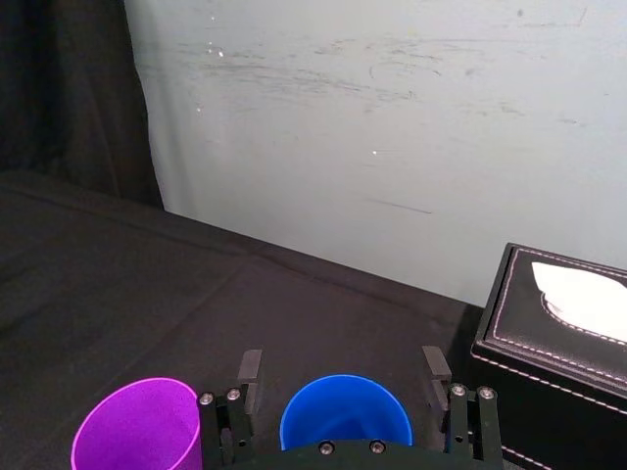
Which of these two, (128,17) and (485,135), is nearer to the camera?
(485,135)

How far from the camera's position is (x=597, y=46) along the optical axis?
1.442ft

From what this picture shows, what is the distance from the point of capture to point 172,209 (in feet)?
3.346

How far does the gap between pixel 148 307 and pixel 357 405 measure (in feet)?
0.893

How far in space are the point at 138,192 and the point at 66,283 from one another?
0.423 metres

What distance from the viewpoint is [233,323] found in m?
0.378

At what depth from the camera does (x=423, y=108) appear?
0.572 meters

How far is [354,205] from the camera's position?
2.360ft

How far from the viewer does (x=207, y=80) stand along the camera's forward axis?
0.756 m

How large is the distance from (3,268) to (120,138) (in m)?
0.408

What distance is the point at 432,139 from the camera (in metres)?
0.587

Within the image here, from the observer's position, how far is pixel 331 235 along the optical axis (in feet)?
2.577

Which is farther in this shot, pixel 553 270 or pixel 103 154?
pixel 103 154

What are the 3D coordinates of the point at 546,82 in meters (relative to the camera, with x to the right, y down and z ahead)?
(0.288, -0.199, 0.480)

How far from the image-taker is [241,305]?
0.400 meters

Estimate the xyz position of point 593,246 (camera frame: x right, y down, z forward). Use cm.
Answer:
(39.2, 0.7, 54.2)

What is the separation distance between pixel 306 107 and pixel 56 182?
46.0 centimetres

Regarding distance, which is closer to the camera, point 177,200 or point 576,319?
point 576,319

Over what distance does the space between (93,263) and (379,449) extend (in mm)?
458

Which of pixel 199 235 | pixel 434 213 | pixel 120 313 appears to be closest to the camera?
pixel 120 313

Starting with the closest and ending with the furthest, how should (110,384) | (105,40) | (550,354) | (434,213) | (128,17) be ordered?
1. (550,354)
2. (110,384)
3. (434,213)
4. (105,40)
5. (128,17)

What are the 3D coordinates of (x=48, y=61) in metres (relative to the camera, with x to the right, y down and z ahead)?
(-0.487, -0.327, 0.692)

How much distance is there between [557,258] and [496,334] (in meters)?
0.107
